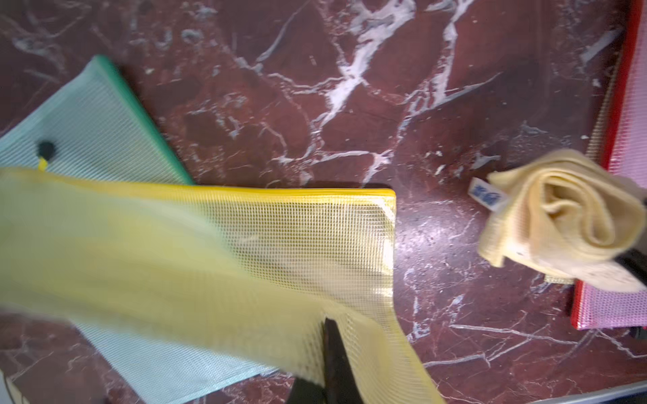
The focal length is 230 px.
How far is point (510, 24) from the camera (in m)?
0.175
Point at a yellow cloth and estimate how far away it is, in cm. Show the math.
Pixel: (571, 217)
Opposite edges: (560, 277), (576, 151)
Size in pixels = sqrt((576 - 560)^2 + (277 - 151)^2) = 127 px
True size: about 7.3 cm
Depth = focal length * true size / size in pixels = 230 * 7.3 / 127 = 13.2 cm
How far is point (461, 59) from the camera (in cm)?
18.3
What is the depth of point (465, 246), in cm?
22.8
